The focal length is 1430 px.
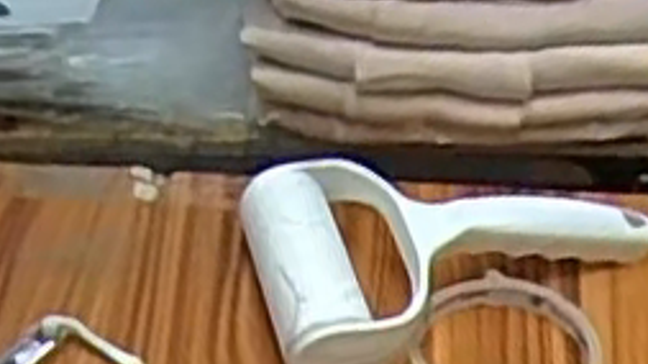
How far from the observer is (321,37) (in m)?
0.69

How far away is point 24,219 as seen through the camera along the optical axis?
0.71 meters

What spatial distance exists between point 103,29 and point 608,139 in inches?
10.53

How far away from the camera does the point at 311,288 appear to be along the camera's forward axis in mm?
616

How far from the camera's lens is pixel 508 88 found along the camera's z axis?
0.70 metres

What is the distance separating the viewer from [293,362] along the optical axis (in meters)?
0.61

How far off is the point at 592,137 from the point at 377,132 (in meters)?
0.11

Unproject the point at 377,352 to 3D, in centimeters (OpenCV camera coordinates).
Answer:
(2.3, 7.3, 61.2)

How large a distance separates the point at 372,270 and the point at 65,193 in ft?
0.53

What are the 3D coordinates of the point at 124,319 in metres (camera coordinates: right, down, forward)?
(-0.092, 0.063, 0.657)

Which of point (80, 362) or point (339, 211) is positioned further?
point (339, 211)

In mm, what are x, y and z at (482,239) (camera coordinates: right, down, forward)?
(72, 26, 649)

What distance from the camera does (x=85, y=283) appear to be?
674 mm

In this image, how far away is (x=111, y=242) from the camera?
2.288 feet

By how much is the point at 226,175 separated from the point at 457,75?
135 millimetres

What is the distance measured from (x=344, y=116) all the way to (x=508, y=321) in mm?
136

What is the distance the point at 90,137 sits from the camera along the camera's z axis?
743mm

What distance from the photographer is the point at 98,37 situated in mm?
743

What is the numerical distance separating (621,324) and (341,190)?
0.15m
